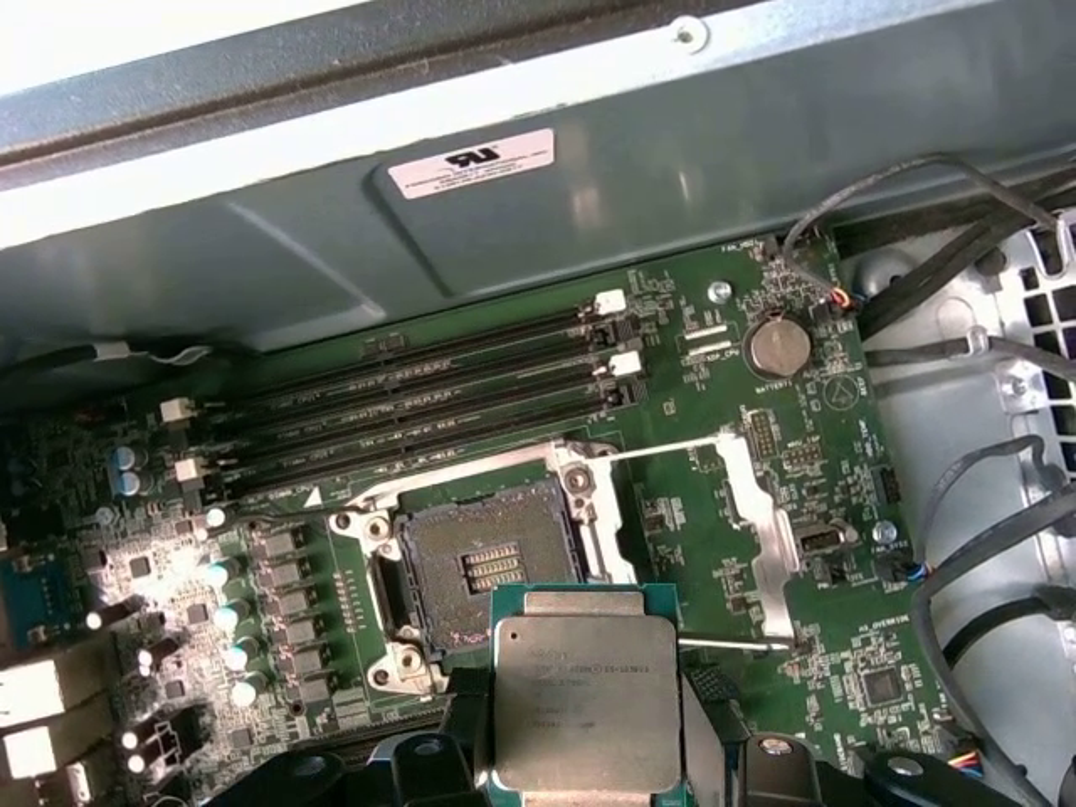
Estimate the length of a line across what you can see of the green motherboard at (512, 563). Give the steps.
Actual size ≈ 27.6 cm
Opposite edges: (118, 644), (895, 485)
Apparent size = √((895 - 118)² + (644 - 485)²) = 793 px
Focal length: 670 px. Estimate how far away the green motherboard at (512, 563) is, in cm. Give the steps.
Distance = focal length × actual size / apparent size = 670 × 27.6 / 793 = 23.3 cm
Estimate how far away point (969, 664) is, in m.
0.241
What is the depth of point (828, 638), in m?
0.228
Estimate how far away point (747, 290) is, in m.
0.231
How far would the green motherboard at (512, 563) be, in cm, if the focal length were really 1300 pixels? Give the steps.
Distance = focal length × actual size / apparent size = 1300 × 27.6 / 793 = 45.2 cm
